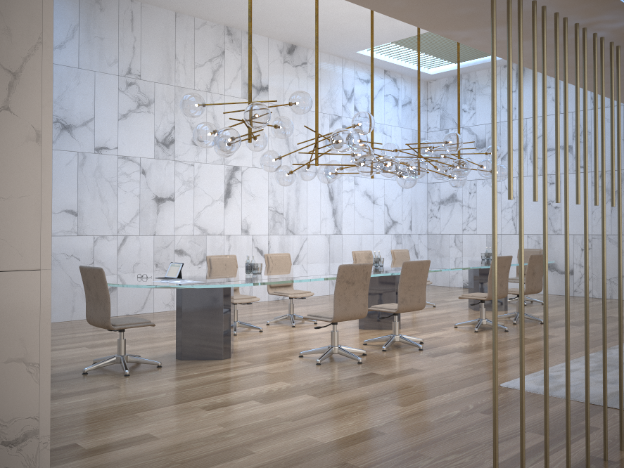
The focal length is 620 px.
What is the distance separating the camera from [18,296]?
3.72ft

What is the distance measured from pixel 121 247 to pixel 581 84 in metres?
7.20

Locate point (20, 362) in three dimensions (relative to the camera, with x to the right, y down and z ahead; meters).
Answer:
(-0.52, 0.23, 1.14)

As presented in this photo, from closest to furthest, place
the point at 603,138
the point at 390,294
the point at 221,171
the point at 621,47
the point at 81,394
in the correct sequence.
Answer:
the point at 603,138, the point at 621,47, the point at 81,394, the point at 390,294, the point at 221,171

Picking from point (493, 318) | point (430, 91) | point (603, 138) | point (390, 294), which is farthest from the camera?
point (430, 91)

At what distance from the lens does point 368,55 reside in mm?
12968

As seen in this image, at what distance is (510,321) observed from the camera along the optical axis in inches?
358

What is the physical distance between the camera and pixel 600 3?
125 inches

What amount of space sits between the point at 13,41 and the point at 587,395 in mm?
3309

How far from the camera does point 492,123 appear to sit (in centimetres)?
275

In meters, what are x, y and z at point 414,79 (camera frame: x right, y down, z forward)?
(2.45, -3.70, 14.83)

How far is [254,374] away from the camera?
227 inches

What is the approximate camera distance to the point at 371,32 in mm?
8521

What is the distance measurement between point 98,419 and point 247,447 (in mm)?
1260

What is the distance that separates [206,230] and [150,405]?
6.25 metres

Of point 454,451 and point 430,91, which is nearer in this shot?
point 454,451

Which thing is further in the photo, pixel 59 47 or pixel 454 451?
pixel 59 47

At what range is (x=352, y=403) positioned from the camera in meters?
4.80

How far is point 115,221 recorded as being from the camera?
9.73 meters

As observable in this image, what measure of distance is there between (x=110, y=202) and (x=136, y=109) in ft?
5.05

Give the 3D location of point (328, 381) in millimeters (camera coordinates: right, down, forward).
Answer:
(143, 1296, 5516)

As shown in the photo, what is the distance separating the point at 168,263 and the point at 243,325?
8.73 ft

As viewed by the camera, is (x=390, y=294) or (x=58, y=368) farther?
(x=390, y=294)
